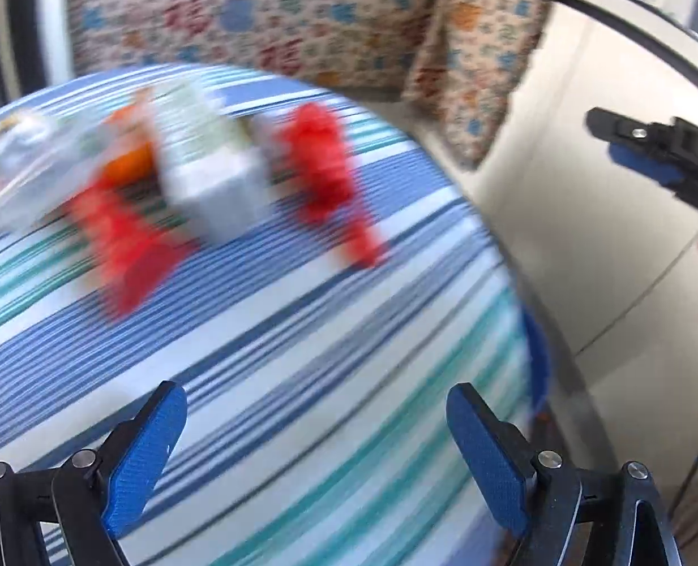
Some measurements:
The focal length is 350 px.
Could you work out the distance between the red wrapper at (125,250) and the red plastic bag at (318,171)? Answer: 121 millimetres.
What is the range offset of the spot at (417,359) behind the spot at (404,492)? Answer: 48 millimetres.
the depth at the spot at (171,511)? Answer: 109 millimetres.
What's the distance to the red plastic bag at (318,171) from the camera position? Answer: 207 millimetres.
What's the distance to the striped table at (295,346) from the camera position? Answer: 175 millimetres.
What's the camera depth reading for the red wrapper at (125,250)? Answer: 148 millimetres.
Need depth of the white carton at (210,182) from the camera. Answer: 159 millimetres.
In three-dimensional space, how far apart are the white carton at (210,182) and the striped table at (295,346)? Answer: 94 millimetres.
